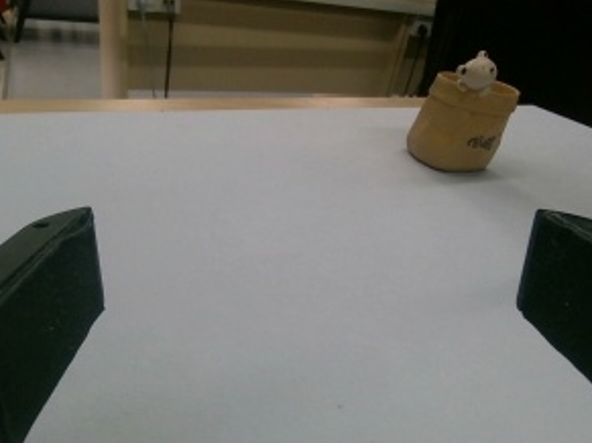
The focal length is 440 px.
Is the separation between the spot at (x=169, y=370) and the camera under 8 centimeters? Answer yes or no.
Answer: no
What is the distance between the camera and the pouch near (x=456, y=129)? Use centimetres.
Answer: 40.7 centimeters
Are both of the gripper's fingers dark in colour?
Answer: Yes, both are dark
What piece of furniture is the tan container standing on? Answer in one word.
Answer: Table
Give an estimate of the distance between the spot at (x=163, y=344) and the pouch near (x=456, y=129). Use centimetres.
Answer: 32.5 centimeters
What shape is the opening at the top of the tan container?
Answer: Round
